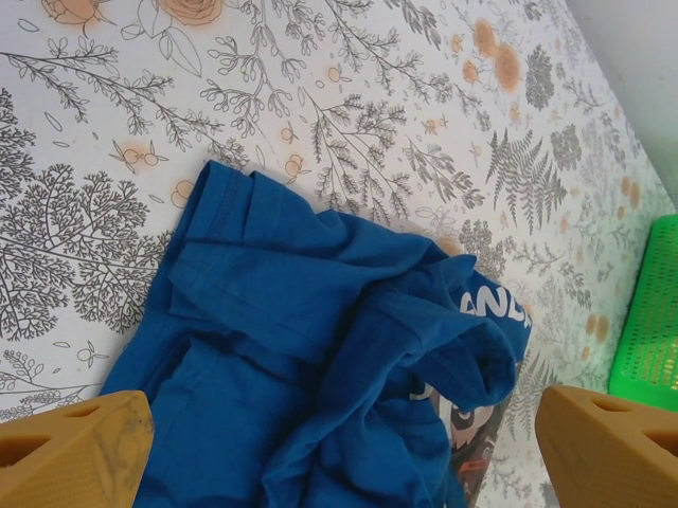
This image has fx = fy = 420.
Q1. How far is the blue cloth located at 295,325 from where the fingertips are?
A1. 14.9 centimeters

